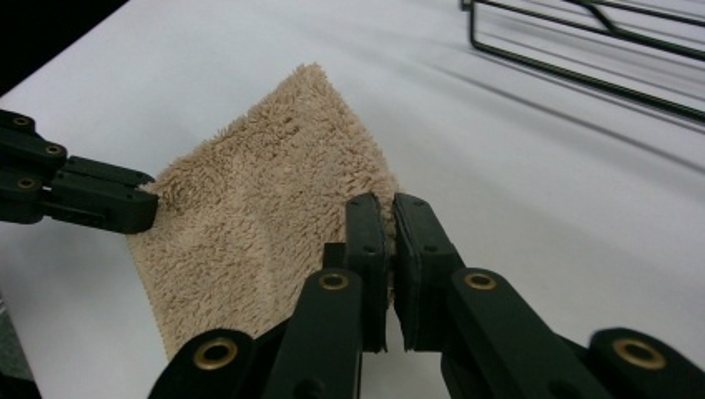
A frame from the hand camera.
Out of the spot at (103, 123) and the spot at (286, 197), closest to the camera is the spot at (286, 197).
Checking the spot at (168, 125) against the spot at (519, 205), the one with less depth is the spot at (519, 205).
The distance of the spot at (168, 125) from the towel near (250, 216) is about fifteen centimetres.
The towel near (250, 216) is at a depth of seventeen centimetres.
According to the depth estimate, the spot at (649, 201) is sixteen centimetres from the camera.
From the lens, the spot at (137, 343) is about nineteen centimetres away.
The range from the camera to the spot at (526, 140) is nineteen centimetres.
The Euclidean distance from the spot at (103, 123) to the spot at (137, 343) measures nineteen centimetres.
